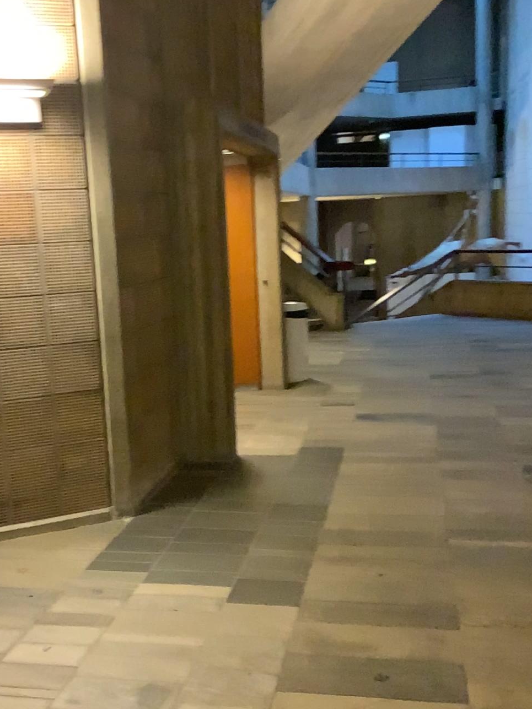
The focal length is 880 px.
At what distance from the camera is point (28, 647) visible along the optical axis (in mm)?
3151

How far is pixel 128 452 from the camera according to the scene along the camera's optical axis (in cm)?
471

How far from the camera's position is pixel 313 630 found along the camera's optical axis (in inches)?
128

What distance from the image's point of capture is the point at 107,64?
448 cm

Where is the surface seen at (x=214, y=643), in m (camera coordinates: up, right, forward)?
(-1.04, -0.18, 3.16)

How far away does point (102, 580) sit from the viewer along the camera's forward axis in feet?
12.2

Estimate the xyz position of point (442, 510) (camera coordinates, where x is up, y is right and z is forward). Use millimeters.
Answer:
(-790, 888, 4493)

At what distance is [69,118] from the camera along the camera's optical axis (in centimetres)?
422

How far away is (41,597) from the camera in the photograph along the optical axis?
3579 mm

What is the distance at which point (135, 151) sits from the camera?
484cm

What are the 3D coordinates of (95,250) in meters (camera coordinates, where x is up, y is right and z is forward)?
(0.52, -0.85, 4.34)

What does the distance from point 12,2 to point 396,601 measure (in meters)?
3.15

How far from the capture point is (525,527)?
424 centimetres
